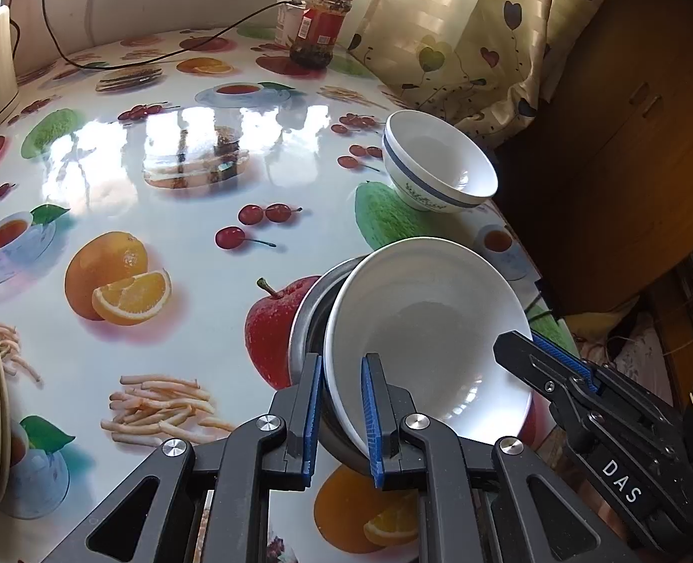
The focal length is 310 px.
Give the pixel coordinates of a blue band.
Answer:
(437, 169)

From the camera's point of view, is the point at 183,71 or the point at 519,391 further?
the point at 183,71

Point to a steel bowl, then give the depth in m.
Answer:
(310, 320), 0.140 m

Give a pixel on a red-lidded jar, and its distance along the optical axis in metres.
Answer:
(322, 24), 0.313 metres

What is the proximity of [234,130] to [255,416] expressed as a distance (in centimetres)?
24.6

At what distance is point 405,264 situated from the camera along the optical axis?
0.14m

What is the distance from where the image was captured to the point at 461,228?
0.29 meters

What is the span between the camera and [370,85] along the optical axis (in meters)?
0.39

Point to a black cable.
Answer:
(142,63)

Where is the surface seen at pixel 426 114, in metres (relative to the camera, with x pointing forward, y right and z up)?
(0.259, 0.078, 0.161)

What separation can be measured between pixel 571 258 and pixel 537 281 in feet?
2.27

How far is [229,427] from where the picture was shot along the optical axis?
0.14 metres

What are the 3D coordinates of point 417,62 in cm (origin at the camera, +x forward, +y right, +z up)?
(45.6, 13.4, 40.7)

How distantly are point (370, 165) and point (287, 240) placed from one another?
0.13 m

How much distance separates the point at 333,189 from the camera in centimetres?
25.3

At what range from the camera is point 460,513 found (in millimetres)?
45

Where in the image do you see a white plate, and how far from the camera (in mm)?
[432,335], 155 mm

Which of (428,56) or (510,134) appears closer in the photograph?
(428,56)

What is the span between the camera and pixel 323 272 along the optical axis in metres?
0.21

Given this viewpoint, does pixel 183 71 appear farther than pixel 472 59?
No

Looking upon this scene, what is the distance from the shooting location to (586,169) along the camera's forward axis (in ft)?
2.16

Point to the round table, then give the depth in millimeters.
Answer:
(167, 159), 212 millimeters

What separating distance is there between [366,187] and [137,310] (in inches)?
8.24
